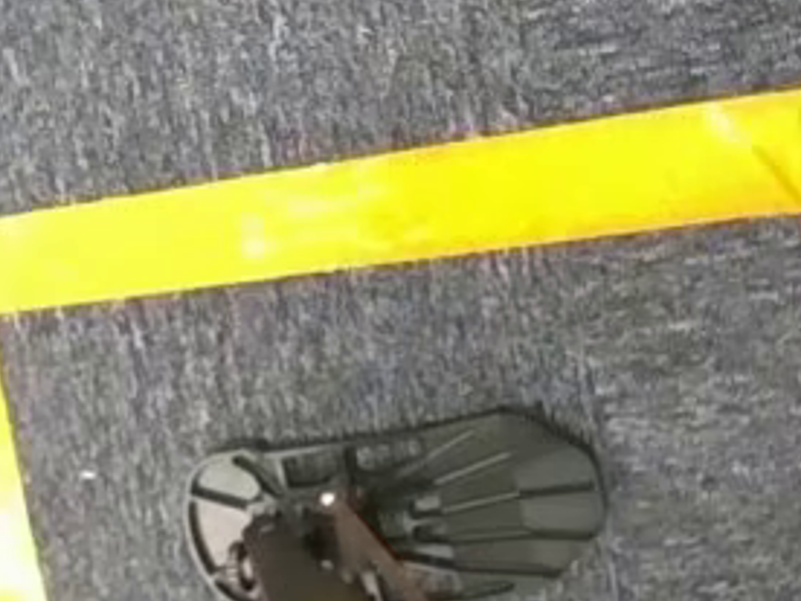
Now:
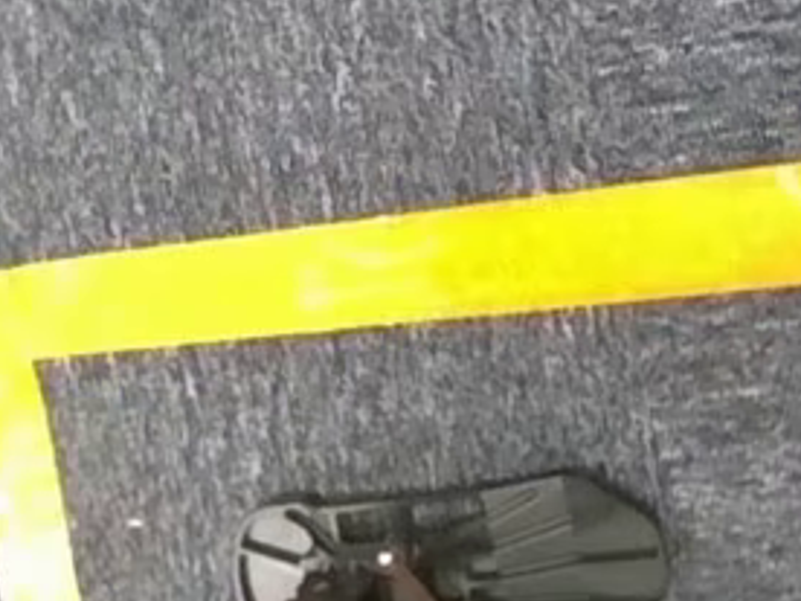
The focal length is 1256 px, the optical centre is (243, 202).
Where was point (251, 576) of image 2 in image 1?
[200, 522]
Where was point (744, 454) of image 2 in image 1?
[676, 387]
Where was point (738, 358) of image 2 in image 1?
[669, 293]
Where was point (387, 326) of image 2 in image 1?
[328, 273]
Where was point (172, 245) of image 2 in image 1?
[116, 198]
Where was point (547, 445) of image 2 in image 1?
[486, 384]
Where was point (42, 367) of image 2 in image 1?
out of view
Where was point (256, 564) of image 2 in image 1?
[205, 511]
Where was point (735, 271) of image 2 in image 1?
[664, 208]
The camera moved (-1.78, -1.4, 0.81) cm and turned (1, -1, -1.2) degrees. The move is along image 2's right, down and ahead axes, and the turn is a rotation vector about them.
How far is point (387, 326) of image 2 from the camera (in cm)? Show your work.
In image 1: (328, 273)
Lens distortion: small
With the camera's turn undone = (328, 273) rotated by (-1, 1, 1.2) degrees = (348, 297)
Parallax in x = 348 - 387 = -39 px
Pixels from centre = 348 - 243 = 105 px
Depth = (focal length * move right - pixels from centre * move ahead) / parallax = (1256 * (-1.78) - 105 * 0.81) / (-39) = (-2235.68 - 85.05) / (-39) = -2320.73 / (-39) = 59.5 cm
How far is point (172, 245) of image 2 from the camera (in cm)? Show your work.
In image 1: (116, 198)
Lens distortion: small
With the camera's turn undone = (116, 198) rotated by (-1, 1, 1.2) degrees = (138, 217)
Parallax in x = 138 - 172 = -34 px
Pixels from centre = 138 - 243 = -105 px
Depth = (focal length * move right - pixels from centre * move ahead) / parallax = (1256 * (-1.78) - (-105) * 0.81) / (-34) = (-2235.68 - (-85.05)) / (-34) = -2150.63 / (-34) = 63.3 cm
